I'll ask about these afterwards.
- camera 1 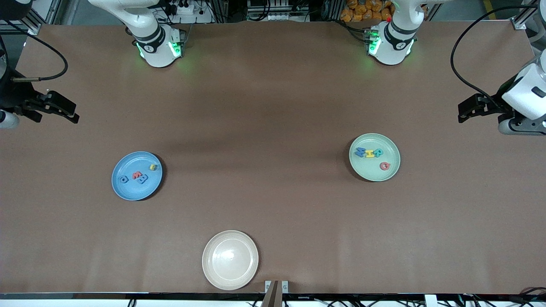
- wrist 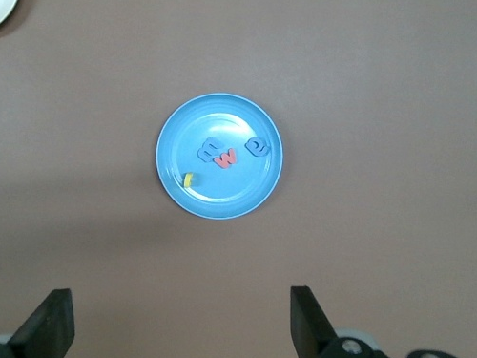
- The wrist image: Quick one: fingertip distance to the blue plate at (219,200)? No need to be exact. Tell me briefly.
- Close to 17 inches.
